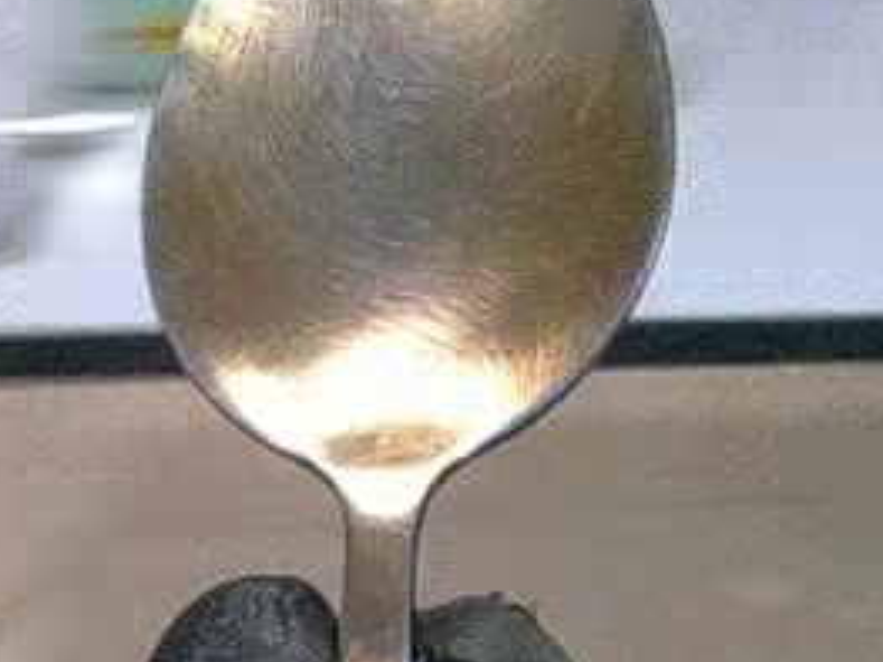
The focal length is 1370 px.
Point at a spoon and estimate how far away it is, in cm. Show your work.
Position in the image: (407, 115)
Edges: (145, 233), (563, 398)
Span in pixels = sqrt((563 - 145)^2 + (398 - 233)^2) = 449 px
Actual span: about 3.9 cm
Distance = focal length * actual span / span in pixels = 1370 * 3.9 / 449 = 11.9 cm
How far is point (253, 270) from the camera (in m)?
0.12
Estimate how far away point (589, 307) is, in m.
0.11
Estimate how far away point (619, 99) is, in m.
0.11
